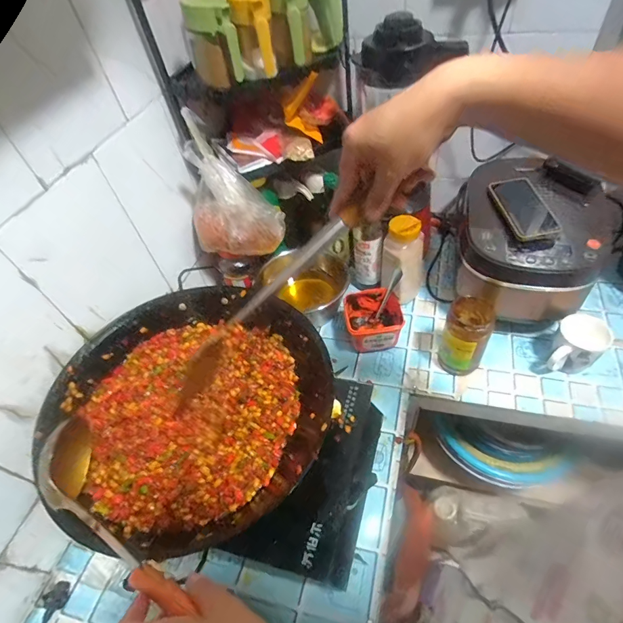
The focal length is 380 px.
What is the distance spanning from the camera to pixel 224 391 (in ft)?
1.819

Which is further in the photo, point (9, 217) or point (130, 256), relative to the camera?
point (130, 256)

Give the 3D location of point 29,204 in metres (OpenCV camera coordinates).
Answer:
(-0.358, -0.134, 0.516)

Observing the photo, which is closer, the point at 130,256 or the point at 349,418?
the point at 349,418

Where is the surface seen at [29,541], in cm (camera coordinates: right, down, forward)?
(-40.9, 33.7, 55.2)

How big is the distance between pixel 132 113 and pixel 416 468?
1.030 m

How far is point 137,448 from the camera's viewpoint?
0.498m

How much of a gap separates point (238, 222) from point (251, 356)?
319 millimetres

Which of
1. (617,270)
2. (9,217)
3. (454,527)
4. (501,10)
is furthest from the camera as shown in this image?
(454,527)

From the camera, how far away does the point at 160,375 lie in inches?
22.71

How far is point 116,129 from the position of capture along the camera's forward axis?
633 millimetres

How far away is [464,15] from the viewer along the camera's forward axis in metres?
0.710

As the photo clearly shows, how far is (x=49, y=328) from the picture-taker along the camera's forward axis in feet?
1.806

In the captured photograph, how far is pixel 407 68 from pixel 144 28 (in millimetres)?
425

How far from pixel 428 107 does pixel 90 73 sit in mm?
534

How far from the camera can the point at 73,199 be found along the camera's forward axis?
57.4 cm

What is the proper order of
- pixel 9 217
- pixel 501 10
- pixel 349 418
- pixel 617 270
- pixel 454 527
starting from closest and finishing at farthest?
pixel 9 217
pixel 349 418
pixel 501 10
pixel 617 270
pixel 454 527

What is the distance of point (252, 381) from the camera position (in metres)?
0.573

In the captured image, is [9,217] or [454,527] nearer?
[9,217]

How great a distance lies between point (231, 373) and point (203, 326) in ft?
0.388

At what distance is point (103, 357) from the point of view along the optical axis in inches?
23.45

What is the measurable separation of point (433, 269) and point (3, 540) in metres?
0.959

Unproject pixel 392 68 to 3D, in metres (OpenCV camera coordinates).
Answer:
(0.140, -0.410, 0.672)
